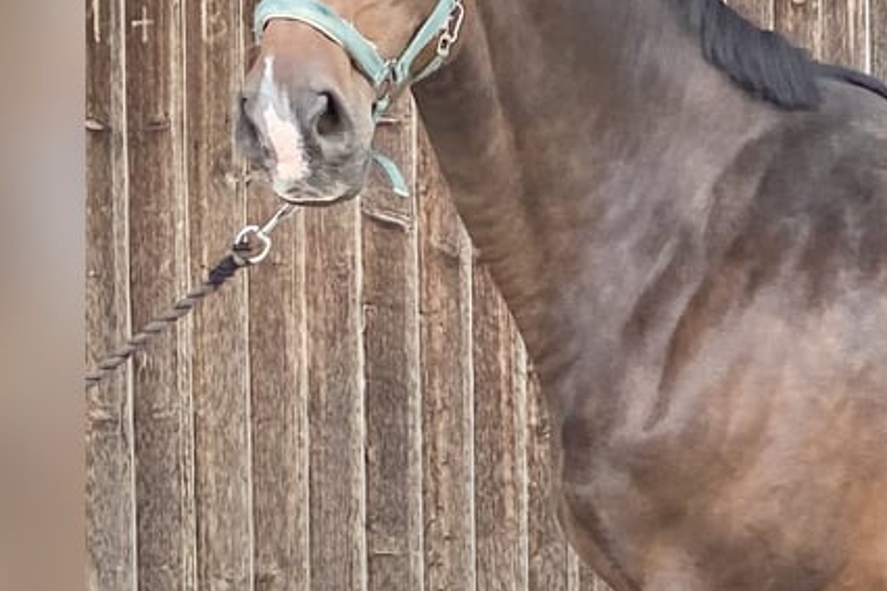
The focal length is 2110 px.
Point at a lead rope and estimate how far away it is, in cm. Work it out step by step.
Position in the image: (213, 280)
Endpoints: (86, 387), (295, 207)
Size in pixels = √((295 - 86)² + (387 - 207)²) = 276 px
Real size ≈ 44.3 cm
Depth = focal length × real size / size in pixels = 2110 × 44.3 / 276 = 338.7 cm
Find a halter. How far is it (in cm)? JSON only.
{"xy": [424, 34], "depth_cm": 318.9}
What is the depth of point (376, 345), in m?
4.366
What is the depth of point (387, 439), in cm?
438.5
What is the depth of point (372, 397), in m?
4.366
